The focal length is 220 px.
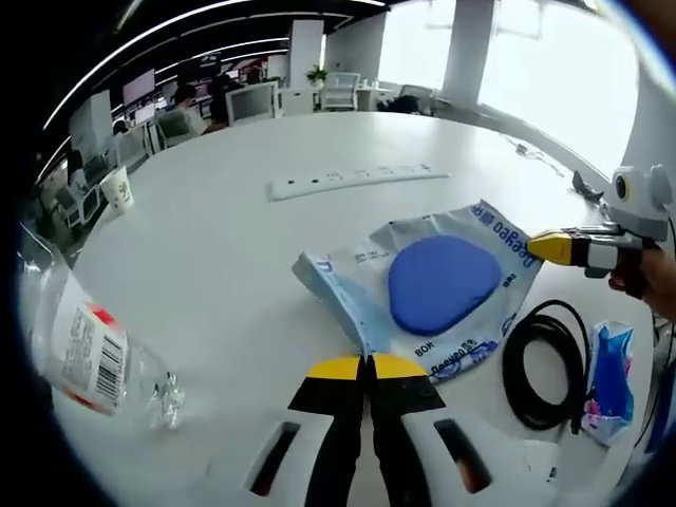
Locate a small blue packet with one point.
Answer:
[609, 369]

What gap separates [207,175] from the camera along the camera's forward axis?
31.0 centimetres

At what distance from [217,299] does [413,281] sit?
0.158m

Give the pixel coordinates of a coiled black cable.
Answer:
(543,353)

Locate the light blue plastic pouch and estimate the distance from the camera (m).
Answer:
(424, 284), 0.160 m

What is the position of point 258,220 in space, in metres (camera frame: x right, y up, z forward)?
(-0.112, 0.044, 0.228)

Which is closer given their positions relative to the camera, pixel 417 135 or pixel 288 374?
pixel 288 374

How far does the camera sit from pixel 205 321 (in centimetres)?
14.1

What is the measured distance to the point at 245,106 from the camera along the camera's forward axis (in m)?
1.360

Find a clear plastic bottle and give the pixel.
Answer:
(90, 353)

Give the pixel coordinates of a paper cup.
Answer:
(116, 191)

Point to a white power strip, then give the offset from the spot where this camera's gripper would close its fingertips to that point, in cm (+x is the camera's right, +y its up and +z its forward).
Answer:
(355, 180), offset (-0.3, 16.4, 18.0)

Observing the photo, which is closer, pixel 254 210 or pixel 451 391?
pixel 451 391

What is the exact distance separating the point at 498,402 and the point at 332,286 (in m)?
0.145

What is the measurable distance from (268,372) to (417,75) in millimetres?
3823

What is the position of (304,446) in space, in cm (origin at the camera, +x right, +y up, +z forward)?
(-1.5, -5.1, 4.5)

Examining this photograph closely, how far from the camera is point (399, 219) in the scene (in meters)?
0.246

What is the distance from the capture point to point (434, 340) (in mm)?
135

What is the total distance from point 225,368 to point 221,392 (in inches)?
0.72

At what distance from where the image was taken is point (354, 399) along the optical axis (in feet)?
0.242

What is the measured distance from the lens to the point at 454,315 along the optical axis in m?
0.146

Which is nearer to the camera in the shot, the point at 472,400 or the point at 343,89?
the point at 472,400

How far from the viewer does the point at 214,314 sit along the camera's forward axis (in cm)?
14.6
